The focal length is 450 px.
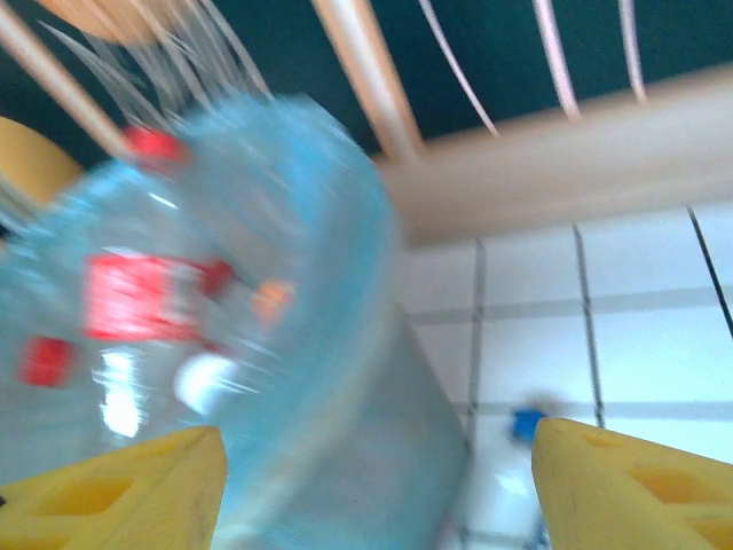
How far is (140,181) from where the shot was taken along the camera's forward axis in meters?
0.323

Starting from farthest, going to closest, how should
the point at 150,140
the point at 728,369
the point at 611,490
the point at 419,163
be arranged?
1. the point at 419,163
2. the point at 728,369
3. the point at 150,140
4. the point at 611,490

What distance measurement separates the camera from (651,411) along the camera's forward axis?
33.5 cm

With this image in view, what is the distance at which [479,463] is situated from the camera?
361 mm

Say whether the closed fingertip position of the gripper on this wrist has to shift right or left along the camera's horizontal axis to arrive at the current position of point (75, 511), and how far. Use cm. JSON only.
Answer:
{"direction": "left", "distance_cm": 4.7}

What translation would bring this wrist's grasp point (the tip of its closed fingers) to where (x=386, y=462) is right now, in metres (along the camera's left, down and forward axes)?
(-0.009, 0.066, 0.155)

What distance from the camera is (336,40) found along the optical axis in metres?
0.411

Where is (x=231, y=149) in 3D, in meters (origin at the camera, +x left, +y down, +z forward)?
(0.091, -0.088, 0.305)

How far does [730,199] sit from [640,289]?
12.8cm

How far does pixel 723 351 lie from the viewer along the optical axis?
13.39 inches

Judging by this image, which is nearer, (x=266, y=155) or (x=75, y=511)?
(x=75, y=511)

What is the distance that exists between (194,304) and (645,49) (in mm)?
398

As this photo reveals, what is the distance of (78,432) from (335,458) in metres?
0.159

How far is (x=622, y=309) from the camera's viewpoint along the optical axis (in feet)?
1.292

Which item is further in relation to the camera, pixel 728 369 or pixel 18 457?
pixel 728 369

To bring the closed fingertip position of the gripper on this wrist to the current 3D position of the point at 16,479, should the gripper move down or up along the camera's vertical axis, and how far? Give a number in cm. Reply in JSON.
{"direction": "down", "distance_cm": 7.0}

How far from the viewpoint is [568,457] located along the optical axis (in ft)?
0.252

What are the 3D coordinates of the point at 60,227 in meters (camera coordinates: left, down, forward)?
(0.207, -0.035, 0.303)

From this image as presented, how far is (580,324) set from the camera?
1.316 ft

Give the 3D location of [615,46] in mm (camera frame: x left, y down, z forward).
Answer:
(-205, -192, 368)

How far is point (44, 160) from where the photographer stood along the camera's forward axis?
618 mm

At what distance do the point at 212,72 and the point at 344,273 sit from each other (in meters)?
0.392

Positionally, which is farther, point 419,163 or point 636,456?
point 419,163

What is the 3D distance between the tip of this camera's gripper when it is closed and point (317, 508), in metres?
0.144

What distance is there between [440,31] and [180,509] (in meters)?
0.413

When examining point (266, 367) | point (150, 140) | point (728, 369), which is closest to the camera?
point (266, 367)

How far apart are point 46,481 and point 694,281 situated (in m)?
0.456
